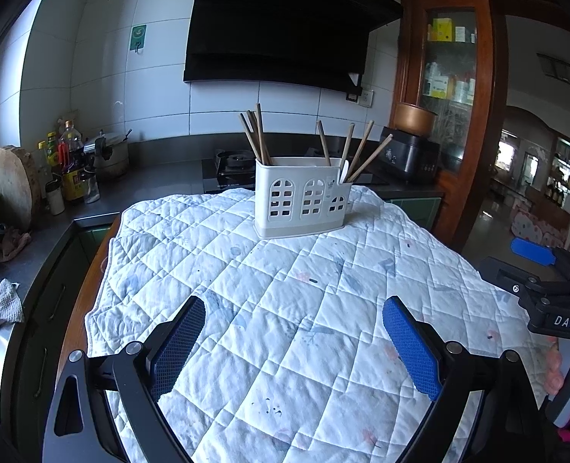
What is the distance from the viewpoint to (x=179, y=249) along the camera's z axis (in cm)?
39.9

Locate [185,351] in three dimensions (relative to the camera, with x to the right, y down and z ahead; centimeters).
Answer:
(-4.3, 5.1, 8.5)

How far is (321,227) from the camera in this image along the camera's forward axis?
1.592 feet

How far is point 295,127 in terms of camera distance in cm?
114.7

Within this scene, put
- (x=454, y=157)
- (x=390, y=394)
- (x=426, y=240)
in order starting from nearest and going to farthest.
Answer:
(x=390, y=394) < (x=426, y=240) < (x=454, y=157)

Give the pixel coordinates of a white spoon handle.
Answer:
(343, 172)

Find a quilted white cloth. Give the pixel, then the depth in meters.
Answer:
(284,311), 0.300 meters

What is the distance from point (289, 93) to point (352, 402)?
121.7cm

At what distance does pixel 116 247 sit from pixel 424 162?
119.1 centimetres

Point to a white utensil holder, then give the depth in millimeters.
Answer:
[301, 197], 428 millimeters

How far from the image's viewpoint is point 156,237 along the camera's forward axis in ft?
1.40

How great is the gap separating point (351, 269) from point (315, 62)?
101.2 centimetres

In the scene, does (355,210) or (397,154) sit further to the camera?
(397,154)

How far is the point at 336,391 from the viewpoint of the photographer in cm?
20.2

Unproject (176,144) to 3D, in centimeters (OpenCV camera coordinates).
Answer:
(-51.0, -40.5, 96.2)

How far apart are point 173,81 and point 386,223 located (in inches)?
41.24

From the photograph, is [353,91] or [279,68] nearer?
[279,68]

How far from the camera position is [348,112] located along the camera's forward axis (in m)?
1.19

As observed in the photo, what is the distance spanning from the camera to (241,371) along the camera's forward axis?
218 millimetres

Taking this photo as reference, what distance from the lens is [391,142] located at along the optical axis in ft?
3.30
